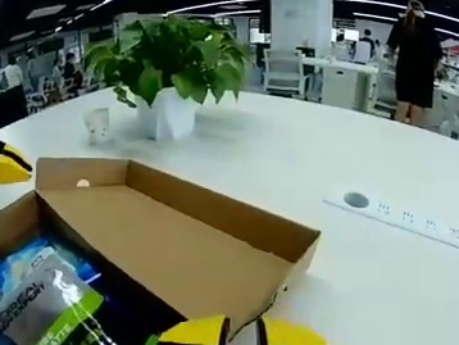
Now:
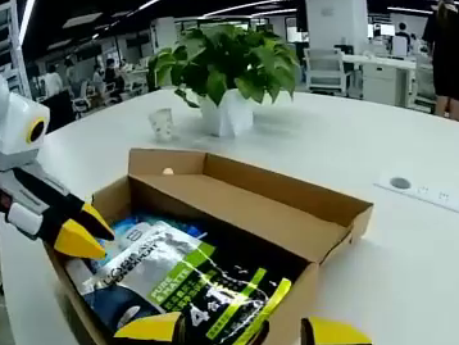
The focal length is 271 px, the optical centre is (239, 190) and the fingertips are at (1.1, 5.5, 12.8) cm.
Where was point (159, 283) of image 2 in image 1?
[41, 339]
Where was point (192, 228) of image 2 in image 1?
[86, 266]
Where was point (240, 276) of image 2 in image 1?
[126, 344]
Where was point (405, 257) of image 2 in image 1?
[359, 297]
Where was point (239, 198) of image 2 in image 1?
[156, 221]
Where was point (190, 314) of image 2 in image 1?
out of view
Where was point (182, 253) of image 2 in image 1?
[68, 301]
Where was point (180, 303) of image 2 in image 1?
out of view
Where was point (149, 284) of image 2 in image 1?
[30, 338]
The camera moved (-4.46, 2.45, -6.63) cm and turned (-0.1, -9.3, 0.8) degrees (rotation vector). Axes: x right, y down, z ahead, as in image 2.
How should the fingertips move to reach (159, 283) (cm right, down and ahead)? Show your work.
Same point in image 1: (41, 339)
Lens distortion: too large to triangulate
Estimated depth ≈ 21.3 cm
Right of the camera ≈ -6.7 cm
Down from the camera ≈ 7.9 cm
From the fingertips = (right, down, depth) − fingertips = (-6.7, 7.9, 21.3) − (1.1, 5.5, 12.8) = (-7.8, 2.4, 8.5) cm
Is that point where the fingertips would close? no
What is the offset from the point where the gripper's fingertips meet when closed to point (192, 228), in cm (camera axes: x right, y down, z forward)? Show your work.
Same point in image 1: (86, 266)
Lens distortion: too large to triangulate
Estimated depth ≈ 27.7 cm
Right of the camera = (x − centre x) × depth / focal length = (192 − 239) × 27.7 / 271 = -4.8 cm
Down from the camera = (y − centre y) × depth / focal length = (228 − 190) × 27.7 / 271 = 3.9 cm
From the fingertips = (right, down, depth) − fingertips = (-4.8, 3.9, 27.7) − (1.1, 5.5, 12.8) = (-5.9, -1.6, 14.9) cm
Is that point where the fingertips would close? no
